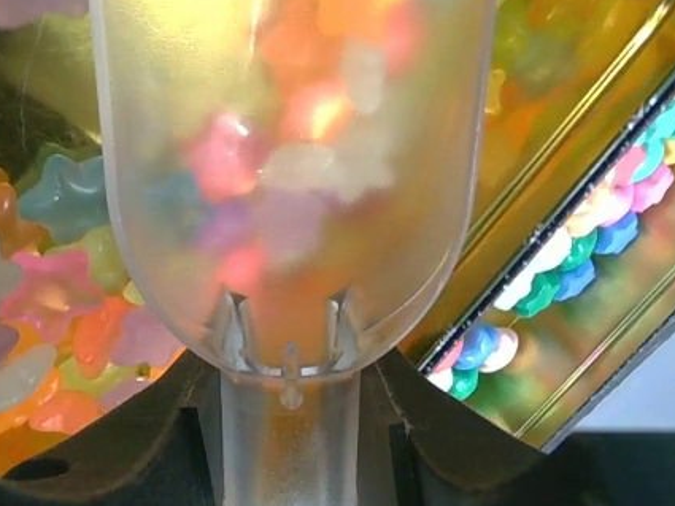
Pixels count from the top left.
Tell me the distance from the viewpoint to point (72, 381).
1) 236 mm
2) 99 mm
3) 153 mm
3
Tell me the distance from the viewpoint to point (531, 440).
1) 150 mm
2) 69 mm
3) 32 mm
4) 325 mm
4
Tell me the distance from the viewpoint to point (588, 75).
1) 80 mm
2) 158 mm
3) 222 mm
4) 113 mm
2
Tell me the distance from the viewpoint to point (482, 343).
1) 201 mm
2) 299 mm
2
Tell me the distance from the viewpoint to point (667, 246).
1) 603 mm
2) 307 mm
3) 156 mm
2
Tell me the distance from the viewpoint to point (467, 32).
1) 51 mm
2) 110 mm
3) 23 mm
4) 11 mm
2
